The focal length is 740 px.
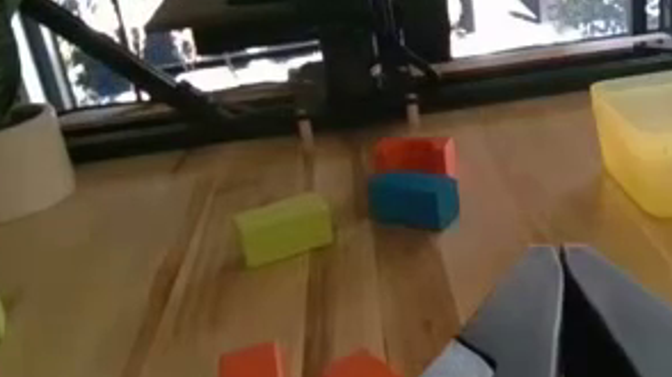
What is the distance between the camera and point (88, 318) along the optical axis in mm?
501

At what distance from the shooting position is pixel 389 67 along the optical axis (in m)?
0.778

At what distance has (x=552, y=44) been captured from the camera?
87.1 centimetres

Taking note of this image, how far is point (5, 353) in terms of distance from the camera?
19.03 inches

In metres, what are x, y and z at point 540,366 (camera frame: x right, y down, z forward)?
(0.019, 0.017, 0.067)

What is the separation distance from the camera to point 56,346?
0.481 m

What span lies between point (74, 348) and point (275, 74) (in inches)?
20.78

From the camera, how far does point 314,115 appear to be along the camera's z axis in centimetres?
75.0

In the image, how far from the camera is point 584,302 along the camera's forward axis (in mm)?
81

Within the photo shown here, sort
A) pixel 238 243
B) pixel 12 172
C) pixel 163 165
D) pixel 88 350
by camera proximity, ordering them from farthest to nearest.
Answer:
pixel 163 165 > pixel 12 172 > pixel 238 243 > pixel 88 350

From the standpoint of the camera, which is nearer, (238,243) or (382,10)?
(238,243)

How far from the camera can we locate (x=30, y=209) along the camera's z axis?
0.677 m

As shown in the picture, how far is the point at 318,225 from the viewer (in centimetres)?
53.1

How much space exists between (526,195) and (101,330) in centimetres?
30.0

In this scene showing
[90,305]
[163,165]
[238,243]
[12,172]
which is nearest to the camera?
[90,305]

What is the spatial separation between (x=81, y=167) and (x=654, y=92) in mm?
534

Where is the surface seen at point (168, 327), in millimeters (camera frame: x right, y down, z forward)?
(-96, 82, 475)

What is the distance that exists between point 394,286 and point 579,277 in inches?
15.12

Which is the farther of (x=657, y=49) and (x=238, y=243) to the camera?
(x=657, y=49)

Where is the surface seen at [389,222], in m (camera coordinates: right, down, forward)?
(0.042, 0.025, 0.548)

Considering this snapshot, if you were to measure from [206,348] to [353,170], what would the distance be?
244mm

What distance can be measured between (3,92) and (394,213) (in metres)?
0.340

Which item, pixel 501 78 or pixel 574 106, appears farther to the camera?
pixel 501 78
